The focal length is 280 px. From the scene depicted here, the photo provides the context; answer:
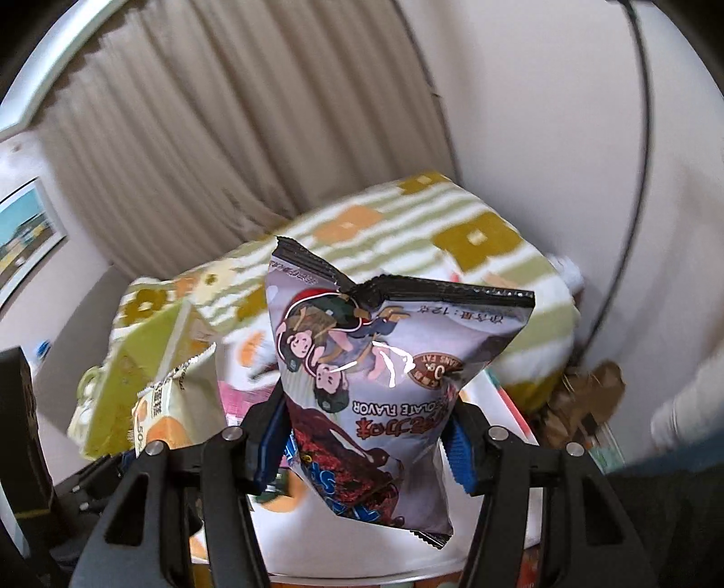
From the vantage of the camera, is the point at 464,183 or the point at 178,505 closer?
the point at 178,505

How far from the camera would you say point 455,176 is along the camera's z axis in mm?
1263

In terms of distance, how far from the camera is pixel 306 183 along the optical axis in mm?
1290

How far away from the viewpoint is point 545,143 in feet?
1.767

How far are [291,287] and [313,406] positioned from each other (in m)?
0.047

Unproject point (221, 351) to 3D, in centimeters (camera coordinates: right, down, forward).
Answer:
(-27.3, 8.2, 48.1)

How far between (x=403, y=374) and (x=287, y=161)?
1.406 m

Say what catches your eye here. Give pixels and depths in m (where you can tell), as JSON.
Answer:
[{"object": "grey chocolate-flavour snack bag", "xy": [375, 380], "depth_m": 0.077}, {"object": "black cable", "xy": [647, 135]}]

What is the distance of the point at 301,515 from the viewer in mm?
237

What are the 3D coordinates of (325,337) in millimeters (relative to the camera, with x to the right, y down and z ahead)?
(-12, 9, 90)

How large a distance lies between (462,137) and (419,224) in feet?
1.794

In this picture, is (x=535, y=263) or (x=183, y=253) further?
(x=183, y=253)

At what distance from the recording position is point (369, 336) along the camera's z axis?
8.5cm

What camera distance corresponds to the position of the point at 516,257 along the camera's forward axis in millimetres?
611

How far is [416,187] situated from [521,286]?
2.478ft

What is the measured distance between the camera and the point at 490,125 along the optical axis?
2.483 ft

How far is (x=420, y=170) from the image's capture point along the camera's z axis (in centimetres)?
131.9

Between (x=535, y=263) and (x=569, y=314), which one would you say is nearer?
(x=569, y=314)
